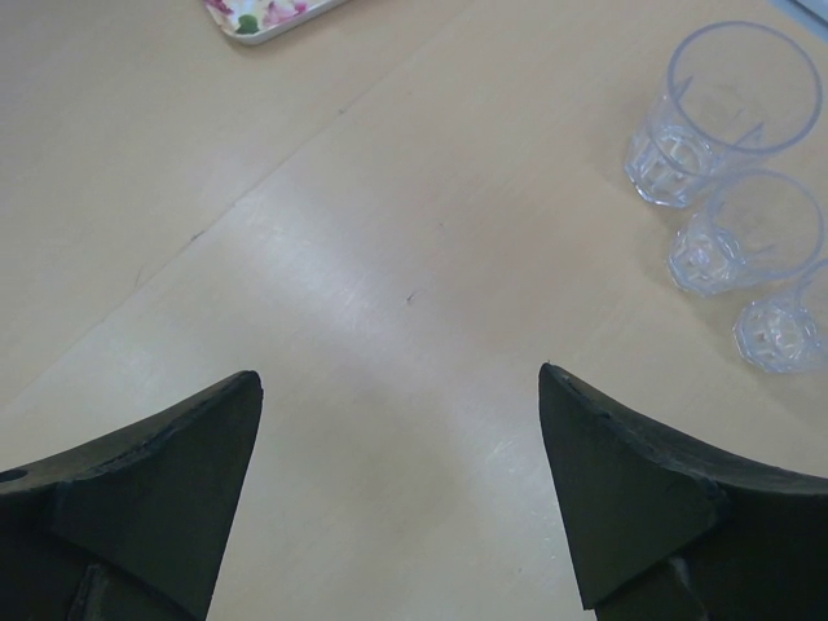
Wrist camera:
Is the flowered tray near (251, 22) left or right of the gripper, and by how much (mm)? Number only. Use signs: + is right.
-122
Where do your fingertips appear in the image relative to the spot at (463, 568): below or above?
above
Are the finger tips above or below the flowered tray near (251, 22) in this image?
below
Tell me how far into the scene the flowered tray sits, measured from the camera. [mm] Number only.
395
